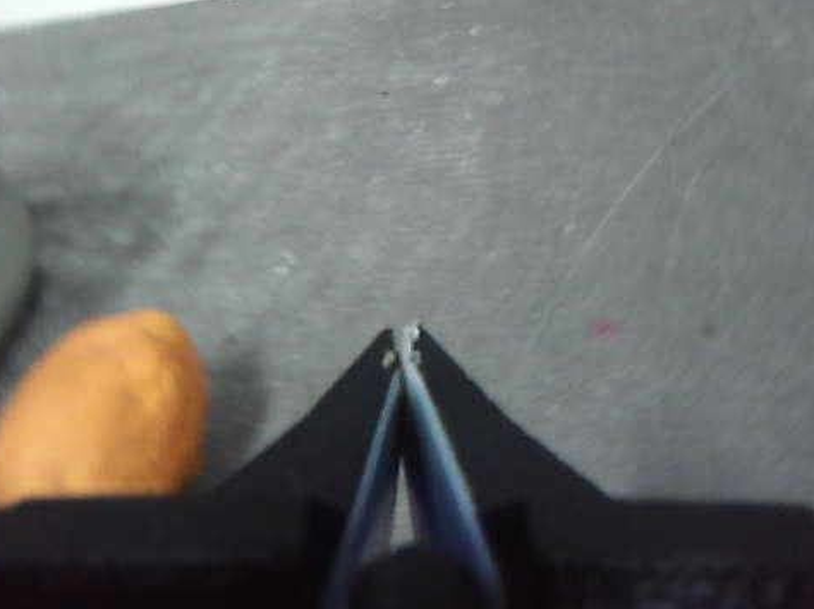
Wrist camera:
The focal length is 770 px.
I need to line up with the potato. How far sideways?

0.096 m left

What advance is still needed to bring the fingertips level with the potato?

About 0.091 m

